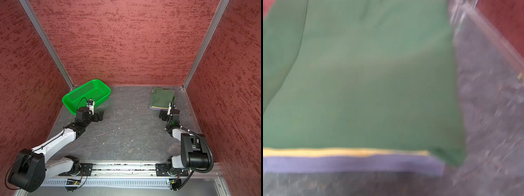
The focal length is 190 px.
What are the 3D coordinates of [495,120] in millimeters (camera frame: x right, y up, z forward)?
(105, -25, 237)

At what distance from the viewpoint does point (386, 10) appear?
207mm

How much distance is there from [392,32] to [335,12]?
71mm

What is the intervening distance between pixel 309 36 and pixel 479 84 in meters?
0.21

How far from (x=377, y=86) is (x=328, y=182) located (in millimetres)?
103

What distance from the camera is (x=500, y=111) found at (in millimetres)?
245

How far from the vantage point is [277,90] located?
0.14 m

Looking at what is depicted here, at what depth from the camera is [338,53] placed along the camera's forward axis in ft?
0.58

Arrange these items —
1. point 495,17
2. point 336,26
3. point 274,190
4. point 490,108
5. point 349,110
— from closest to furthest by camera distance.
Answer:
point 349,110 → point 274,190 → point 336,26 → point 490,108 → point 495,17

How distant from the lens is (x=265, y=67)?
0.17 meters

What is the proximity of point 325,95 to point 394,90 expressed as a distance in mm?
55

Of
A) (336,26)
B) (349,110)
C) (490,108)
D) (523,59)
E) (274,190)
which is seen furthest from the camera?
(523,59)

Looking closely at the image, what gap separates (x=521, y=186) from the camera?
196 mm

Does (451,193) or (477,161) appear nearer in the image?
(451,193)

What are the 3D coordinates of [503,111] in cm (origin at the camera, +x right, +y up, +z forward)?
(11.5, -1.5, 24.6)

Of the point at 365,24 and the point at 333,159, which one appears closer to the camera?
the point at 333,159

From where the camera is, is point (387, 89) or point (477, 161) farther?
point (477, 161)

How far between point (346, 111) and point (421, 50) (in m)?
0.08

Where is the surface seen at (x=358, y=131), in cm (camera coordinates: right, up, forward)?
(-2.6, -2.2, 13.2)

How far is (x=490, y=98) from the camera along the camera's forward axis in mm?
256

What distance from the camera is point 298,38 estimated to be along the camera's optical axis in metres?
0.18

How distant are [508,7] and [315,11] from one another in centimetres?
33.2

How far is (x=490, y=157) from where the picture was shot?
0.21 meters
